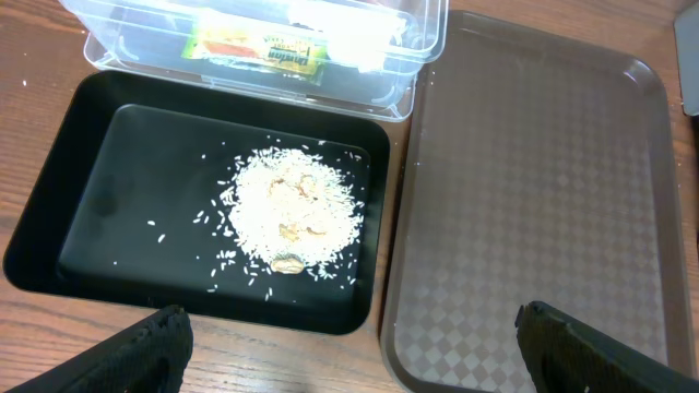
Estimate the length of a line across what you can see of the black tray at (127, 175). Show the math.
Physical span: about 27.7 cm
Edge pixels: (40, 176), (379, 225)
Span in pixels = sqrt((379 - 40)^2 + (225 - 176)^2) = 343 px
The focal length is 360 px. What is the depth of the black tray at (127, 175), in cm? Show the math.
Distance from the camera = focal length * physical span / span in pixels = 360 * 27.7 / 343 = 29.1 cm
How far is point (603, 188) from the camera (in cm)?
38.3
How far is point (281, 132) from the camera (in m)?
0.349
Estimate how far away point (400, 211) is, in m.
0.339
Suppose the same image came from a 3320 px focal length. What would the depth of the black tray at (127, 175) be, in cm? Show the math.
Distance from the camera = focal length * physical span / span in pixels = 3320 * 27.7 / 343 = 268.1 cm
